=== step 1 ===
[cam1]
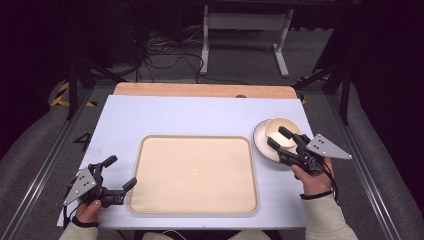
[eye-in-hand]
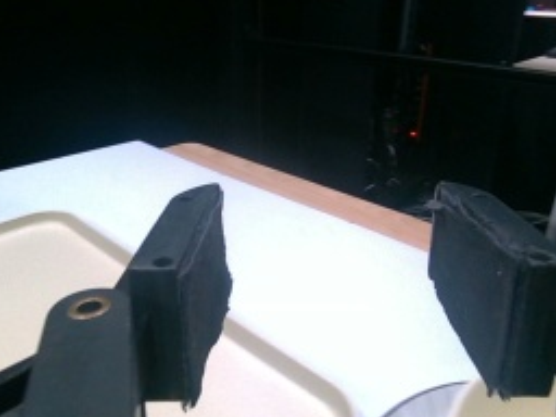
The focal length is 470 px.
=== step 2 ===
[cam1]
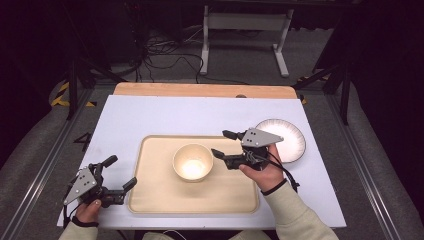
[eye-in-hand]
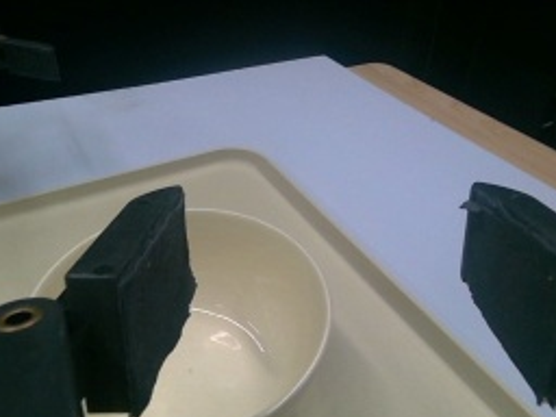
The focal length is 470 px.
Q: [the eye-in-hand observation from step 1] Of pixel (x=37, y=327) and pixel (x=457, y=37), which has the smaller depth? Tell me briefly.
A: Pixel (x=37, y=327) is nearer the lens.
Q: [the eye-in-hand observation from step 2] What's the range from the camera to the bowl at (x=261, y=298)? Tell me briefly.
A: It's roughly 25.2 centimetres from the lens.
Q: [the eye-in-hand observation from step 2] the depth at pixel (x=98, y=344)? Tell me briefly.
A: Its depth is about 6.6 centimetres.
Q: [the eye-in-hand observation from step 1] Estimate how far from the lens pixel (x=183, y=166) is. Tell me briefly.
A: Approximately 63.6 centimetres.
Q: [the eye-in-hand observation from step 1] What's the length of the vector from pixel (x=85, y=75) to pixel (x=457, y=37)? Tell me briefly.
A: About 137.1 centimetres, straight-line.
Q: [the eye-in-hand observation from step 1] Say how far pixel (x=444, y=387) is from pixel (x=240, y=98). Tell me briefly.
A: Just about 142.1 centimetres.
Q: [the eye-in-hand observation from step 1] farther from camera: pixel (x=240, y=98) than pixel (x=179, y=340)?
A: yes
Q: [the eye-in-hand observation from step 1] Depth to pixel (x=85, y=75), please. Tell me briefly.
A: 122.9 centimetres from the camera.
